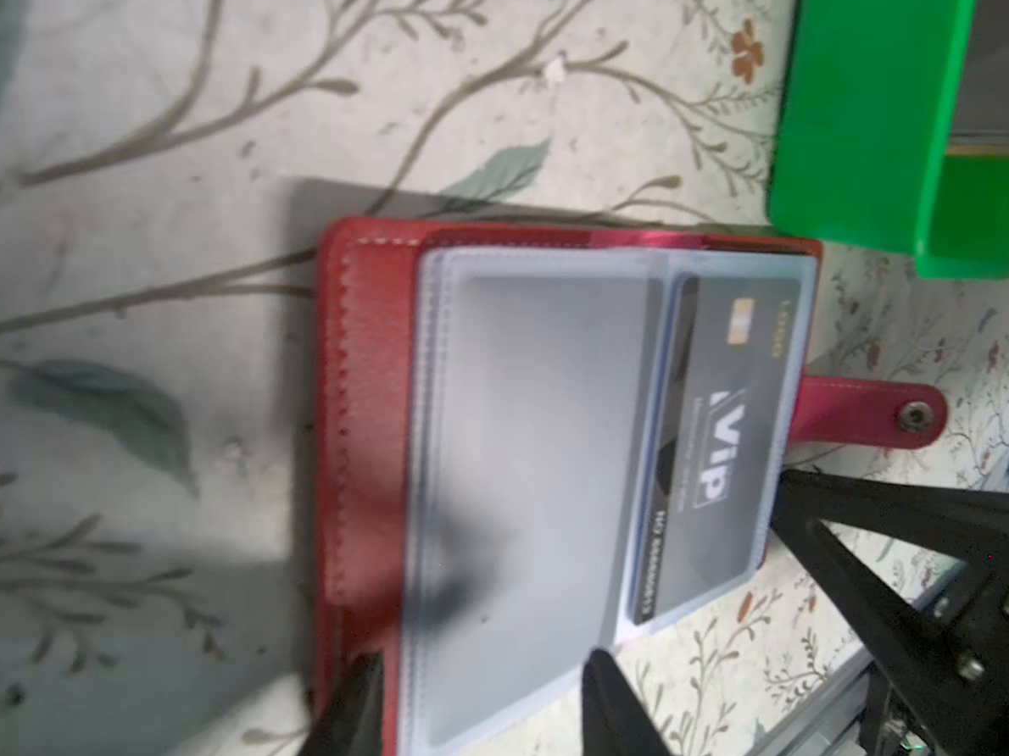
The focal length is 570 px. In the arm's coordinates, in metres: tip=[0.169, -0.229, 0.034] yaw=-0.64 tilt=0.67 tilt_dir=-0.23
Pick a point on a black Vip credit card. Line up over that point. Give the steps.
Black Vip credit card: at (731, 314)
Spot straight below the gripper: (430, 643)
Error right in the picture ≈ 0.087 m
Error up in the picture ≈ 0.051 m
Picture right, in the arm's axes = (cos(yaw), sin(yaw)) = (cos(-0.64), sin(-0.64)) = (0.802, -0.597)
Picture up, in the arm's axes = (-sin(yaw), cos(yaw)) = (0.597, 0.802)
Move = error right × picture right + error up × picture up = 0.087 × (0.802, -0.597) + 0.051 × (0.597, 0.802) = (0.100, -0.011) m
New position = tip + move = (0.169, -0.229) + (0.100, -0.011) = (0.269, -0.240) m
Length of the move = √(0.100² + (-0.011)²) = 0.101 m
Lined up to begin with (within 0.02 m)? 0.101 ≥ 0.02, so no
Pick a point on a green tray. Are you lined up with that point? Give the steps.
Green tray: at (866, 180)
Spot straight below the gripper: (430, 643)
Error right in the picture ≈ 0.108 m
Error up in the picture ≈ 0.081 m
Picture right, in the arm's axes = (cos(yaw), sin(yaw)) = (cos(-0.64), sin(-0.64)) = (0.802, -0.597)
Picture up, in the arm's axes = (-sin(yaw), cos(yaw)) = (0.597, 0.802)
Move = error right × picture right + error up × picture up = 0.108 × (0.802, -0.597) + 0.081 × (0.597, 0.802) = (0.135, 0.000) m
New position = tip + move = (0.169, -0.229) + (0.135, 0.000) = (0.304, -0.229) m
Length of the move = √(0.135² + 0.000²) = 0.135 m
Lined up (within 0.02 m)? 0.135 ≥ 0.02, so no
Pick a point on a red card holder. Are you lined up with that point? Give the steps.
Red card holder: at (370, 251)
Spot straight below the gripper: (430, 643)
Error right in the picture ≈ -0.009 m
Error up in the picture ≈ 0.067 m
Picture right, in the arm's axes = (cos(yaw), sin(yaw)) = (cos(-0.64), sin(-0.64)) = (0.802, -0.597)
Picture up, in the arm's axes = (-sin(yaw), cos(yaw)) = (0.597, 0.802)
Move = error right × picture right + error up × picture up = -0.009 × (0.802, -0.597) + 0.067 × (0.597, 0.802) = (0.033, 0.059) m
New position = tip + move = (0.169, -0.229) + (0.033, 0.059) = (0.202, -0.170) m
Length of the move = √(0.033² + 0.059²) = 0.068 m
Lined up (within 0.02 m)? 0.068 ≥ 0.02, so no
